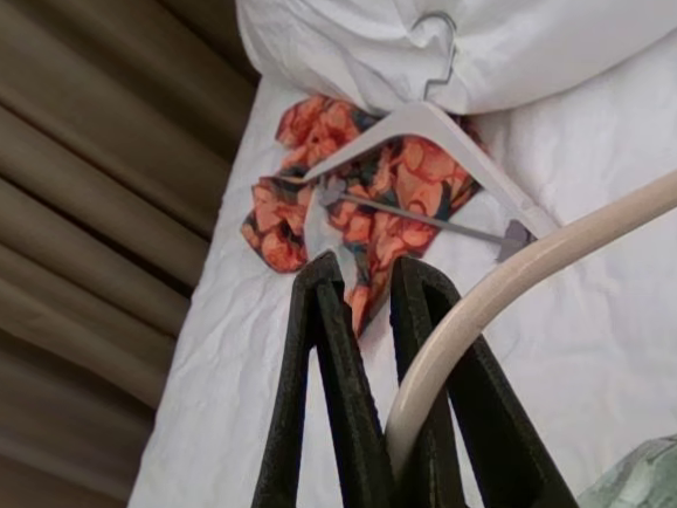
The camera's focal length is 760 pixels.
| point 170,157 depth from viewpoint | 185.8 cm |
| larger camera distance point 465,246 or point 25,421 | point 25,421 |
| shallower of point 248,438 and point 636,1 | point 636,1 |
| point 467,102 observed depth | 84.5 cm |
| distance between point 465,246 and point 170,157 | 118.4 cm |
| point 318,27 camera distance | 101.6 cm |
